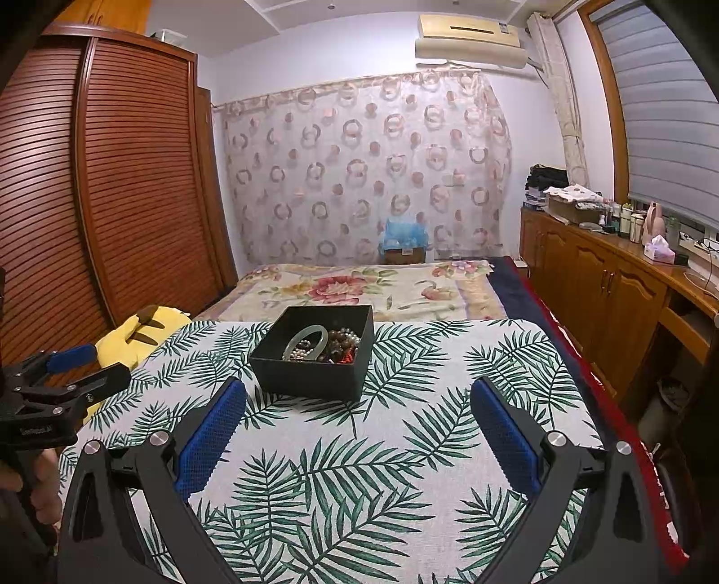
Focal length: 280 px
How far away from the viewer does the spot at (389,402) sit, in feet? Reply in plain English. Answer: Looking through the camera, the spot at (389,402) is about 1 foot away.
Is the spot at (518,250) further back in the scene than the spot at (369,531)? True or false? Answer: True.
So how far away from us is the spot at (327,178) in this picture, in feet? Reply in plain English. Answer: The range from the camera to the spot at (327,178) is 7 feet.
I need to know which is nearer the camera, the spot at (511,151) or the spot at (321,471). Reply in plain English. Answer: Between the spot at (321,471) and the spot at (511,151), the nearer to the camera turns out to be the spot at (321,471).
